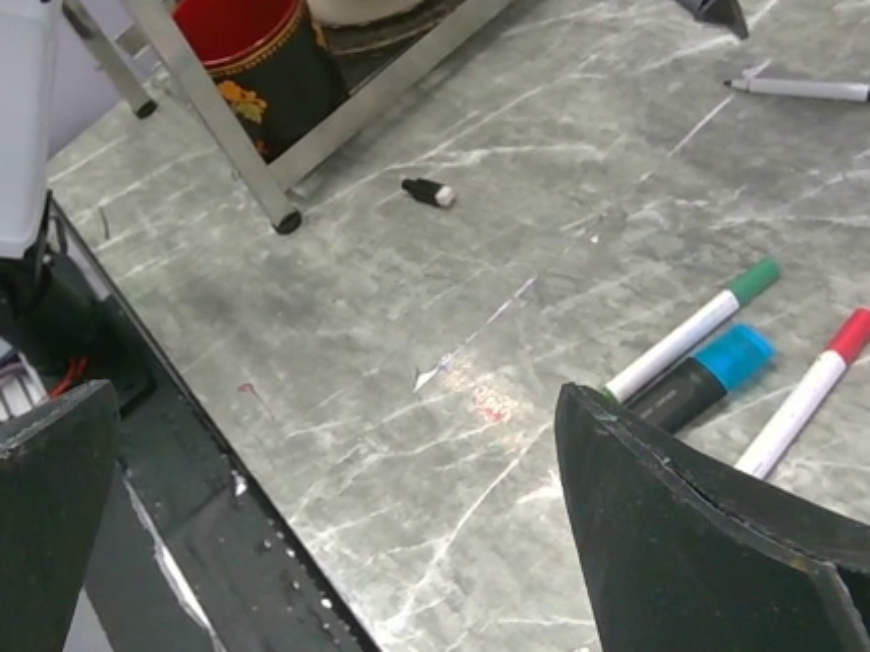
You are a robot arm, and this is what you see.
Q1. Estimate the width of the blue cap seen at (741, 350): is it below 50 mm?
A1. Yes.

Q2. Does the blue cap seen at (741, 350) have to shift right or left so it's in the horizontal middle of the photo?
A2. Left.

